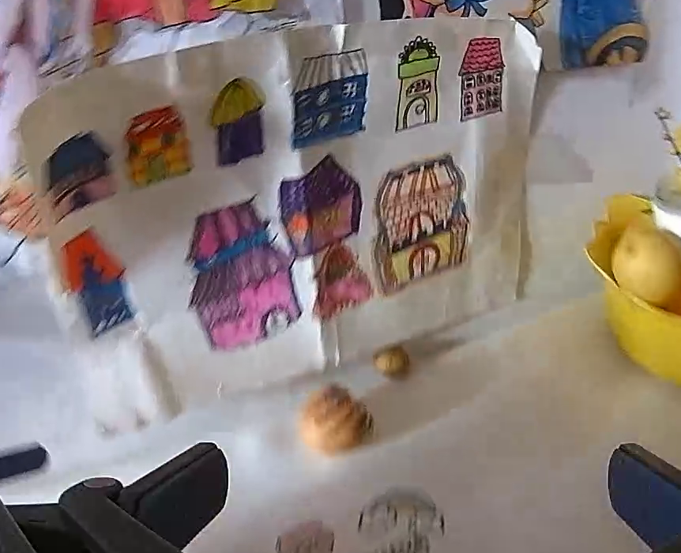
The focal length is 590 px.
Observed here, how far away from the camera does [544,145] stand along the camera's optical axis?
0.448 metres

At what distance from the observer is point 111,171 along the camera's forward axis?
33.6cm

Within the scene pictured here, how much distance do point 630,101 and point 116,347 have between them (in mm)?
457

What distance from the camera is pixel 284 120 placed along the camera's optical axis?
357 millimetres

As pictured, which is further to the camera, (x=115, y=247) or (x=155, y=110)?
(x=115, y=247)

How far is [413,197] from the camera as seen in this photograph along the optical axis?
424 mm

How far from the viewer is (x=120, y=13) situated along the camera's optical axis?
0.984 ft

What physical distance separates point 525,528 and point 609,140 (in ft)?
1.076

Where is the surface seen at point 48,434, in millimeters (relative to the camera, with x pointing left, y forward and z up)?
(233, 414, -119)

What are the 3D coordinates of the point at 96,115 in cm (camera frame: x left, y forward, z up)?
(14.2, 31.1, 9.2)

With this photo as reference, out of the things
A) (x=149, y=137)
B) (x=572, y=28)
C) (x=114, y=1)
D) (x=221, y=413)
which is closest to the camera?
(x=114, y=1)

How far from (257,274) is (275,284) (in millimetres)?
16

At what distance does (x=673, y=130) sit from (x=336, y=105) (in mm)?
289

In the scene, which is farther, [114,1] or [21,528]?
[114,1]

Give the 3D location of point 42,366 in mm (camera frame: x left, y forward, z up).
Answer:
(219, 389, -62)

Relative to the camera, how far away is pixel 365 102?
0.378 meters

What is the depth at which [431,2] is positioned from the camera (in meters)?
0.359

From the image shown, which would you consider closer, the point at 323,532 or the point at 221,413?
the point at 323,532

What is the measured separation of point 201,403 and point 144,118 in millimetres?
212

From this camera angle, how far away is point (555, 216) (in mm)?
487

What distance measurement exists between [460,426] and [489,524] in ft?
0.301

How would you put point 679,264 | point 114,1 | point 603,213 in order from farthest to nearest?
point 603,213
point 679,264
point 114,1

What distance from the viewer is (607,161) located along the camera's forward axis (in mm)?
473
